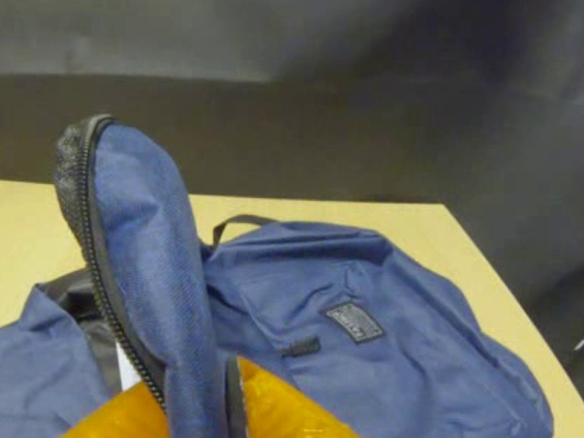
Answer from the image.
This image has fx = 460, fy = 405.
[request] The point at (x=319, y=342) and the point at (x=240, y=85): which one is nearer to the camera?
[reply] point at (x=319, y=342)
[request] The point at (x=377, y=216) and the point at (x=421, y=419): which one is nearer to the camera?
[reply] point at (x=421, y=419)
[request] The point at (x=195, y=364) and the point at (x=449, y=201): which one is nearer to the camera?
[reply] point at (x=195, y=364)
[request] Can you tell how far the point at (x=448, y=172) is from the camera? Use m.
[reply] 0.599
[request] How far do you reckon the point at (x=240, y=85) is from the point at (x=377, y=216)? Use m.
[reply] 0.260
